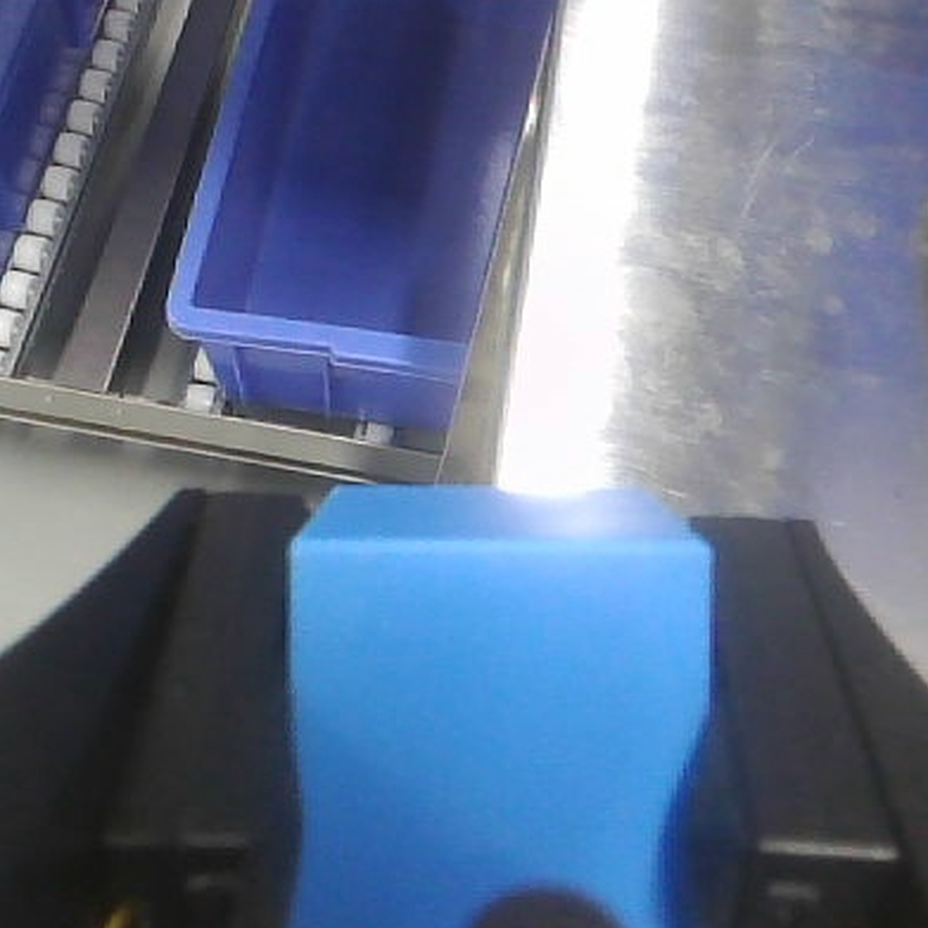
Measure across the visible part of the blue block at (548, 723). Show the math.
True span ≈ 3.1 cm
Edges: (294, 722), (702, 725)
Span in pixels = √((702 - 294)² + (725 - 722)²) = 408 px
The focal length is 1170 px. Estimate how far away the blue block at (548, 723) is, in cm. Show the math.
Distance = focal length × true span / span in pixels = 1170 × 3.1 / 408 = 8.9 cm
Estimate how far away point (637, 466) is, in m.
0.31
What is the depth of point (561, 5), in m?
0.41
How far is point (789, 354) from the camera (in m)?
0.33
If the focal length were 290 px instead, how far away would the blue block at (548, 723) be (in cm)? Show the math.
Distance = focal length × true span / span in pixels = 290 × 3.1 / 408 = 2.2 cm
